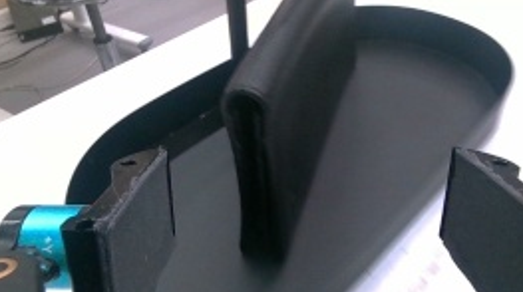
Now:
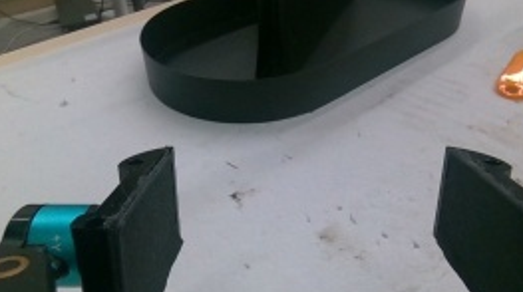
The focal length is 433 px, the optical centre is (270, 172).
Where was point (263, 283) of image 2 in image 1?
out of view
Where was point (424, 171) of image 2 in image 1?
out of view
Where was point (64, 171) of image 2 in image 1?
out of view
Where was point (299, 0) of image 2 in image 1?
[296, 138]
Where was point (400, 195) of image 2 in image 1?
out of view
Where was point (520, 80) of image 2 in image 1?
out of view
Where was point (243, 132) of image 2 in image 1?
out of view
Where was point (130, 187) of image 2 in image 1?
on the gripper
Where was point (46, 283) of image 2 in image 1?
on the gripper
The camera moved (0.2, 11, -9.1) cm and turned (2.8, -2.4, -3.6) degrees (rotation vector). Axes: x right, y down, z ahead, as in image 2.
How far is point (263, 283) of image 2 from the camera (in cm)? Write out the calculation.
Match in image 1: out of view, so can't triangulate
Depth by eye ~ 18.0 cm
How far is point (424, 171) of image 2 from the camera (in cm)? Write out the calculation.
Match in image 1: out of view, so can't triangulate
Depth by eye ~ 22.9 cm
